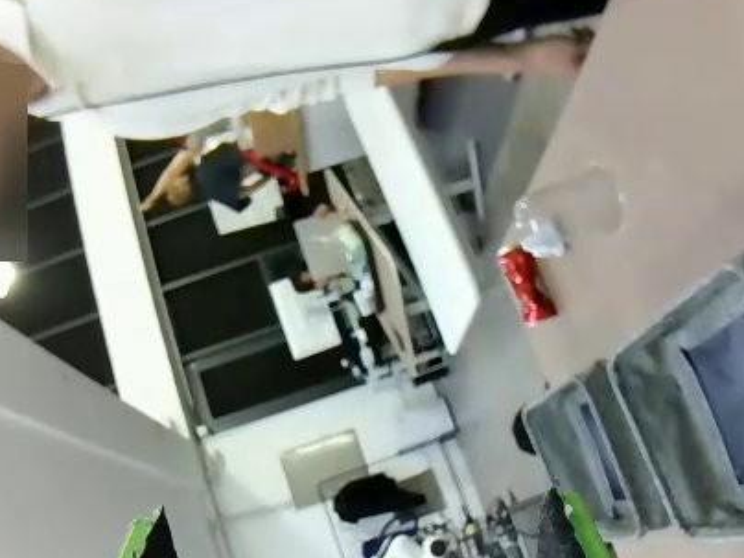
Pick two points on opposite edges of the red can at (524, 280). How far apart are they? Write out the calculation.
Real size: about 12.0 cm
Edges: (510, 246), (542, 319)
Size in pixels = sqrt((542 - 510)^2 + (319 - 246)^2) = 80 px
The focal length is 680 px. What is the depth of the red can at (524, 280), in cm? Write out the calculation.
Distance = focal length * real size / size in pixels = 680 * 12.0 / 80 = 102.0 cm
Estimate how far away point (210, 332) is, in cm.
554.6
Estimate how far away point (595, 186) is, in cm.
71.9
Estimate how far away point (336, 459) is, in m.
5.558
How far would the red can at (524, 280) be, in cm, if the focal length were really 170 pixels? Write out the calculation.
Distance = focal length * real size / size in pixels = 170 * 12.0 / 80 = 25.5 cm
